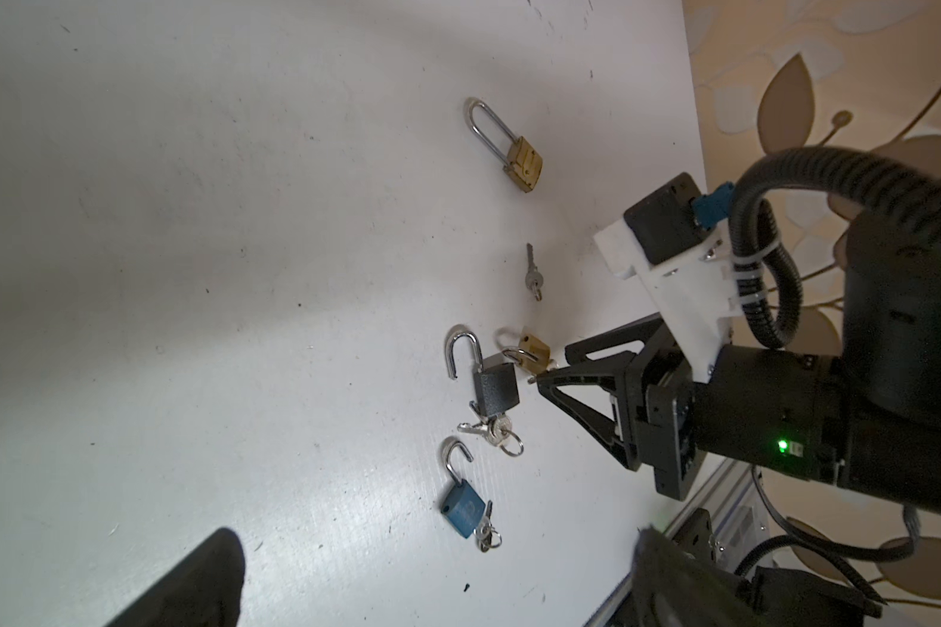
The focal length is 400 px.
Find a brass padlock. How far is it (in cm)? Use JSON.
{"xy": [522, 163], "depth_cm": 29.8}
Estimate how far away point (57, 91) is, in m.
0.155
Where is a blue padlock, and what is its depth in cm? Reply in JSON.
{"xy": [463, 508], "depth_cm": 25.0}
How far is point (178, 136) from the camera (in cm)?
17.8
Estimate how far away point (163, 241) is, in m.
0.173
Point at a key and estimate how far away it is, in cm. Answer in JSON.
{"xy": [534, 279], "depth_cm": 31.3}
